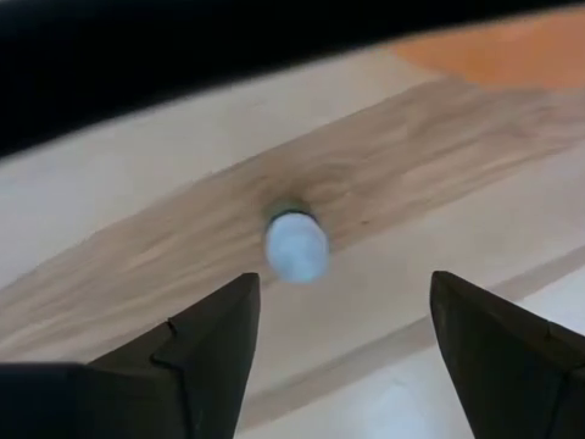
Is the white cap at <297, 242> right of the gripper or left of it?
Left, no doubt.
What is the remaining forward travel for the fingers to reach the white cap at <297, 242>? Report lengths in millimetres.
Approximately 11 millimetres.
